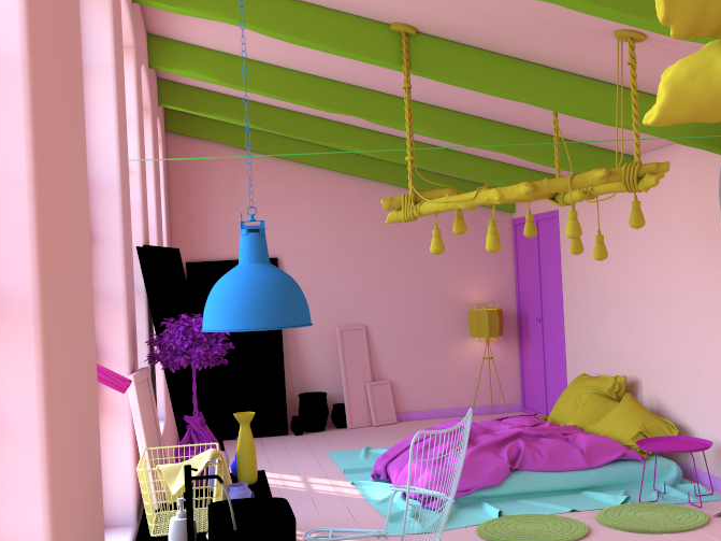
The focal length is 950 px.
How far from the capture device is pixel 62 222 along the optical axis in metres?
2.73

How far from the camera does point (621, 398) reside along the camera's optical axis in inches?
363

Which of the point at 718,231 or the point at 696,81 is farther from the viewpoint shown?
the point at 718,231

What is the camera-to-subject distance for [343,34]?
660 centimetres

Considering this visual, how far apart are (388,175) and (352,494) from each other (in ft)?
16.6

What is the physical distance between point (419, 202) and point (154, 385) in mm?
2315

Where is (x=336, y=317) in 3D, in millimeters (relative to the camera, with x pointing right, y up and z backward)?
(-304, -611, -12309)

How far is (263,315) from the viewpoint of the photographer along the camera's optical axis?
14.1 ft

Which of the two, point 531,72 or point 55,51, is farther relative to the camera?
point 531,72

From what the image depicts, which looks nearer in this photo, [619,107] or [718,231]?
[619,107]

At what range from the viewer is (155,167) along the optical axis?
28.7ft

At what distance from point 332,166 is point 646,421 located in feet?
18.0

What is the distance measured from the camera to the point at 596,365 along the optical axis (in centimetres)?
1018

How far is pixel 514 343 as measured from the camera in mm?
12696

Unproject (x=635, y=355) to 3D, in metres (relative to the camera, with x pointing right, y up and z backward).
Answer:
(2.68, -0.83, -9.24)

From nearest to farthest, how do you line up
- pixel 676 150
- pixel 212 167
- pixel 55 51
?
pixel 55 51, pixel 676 150, pixel 212 167

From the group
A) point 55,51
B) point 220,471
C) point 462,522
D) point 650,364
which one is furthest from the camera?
point 650,364

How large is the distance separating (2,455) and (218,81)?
651 centimetres

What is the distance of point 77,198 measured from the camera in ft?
10.1

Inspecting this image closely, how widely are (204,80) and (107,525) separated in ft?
15.5

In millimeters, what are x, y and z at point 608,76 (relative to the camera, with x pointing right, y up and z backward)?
(1775, 1383, -6777)

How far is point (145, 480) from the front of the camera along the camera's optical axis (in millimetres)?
4492

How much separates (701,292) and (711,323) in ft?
0.97
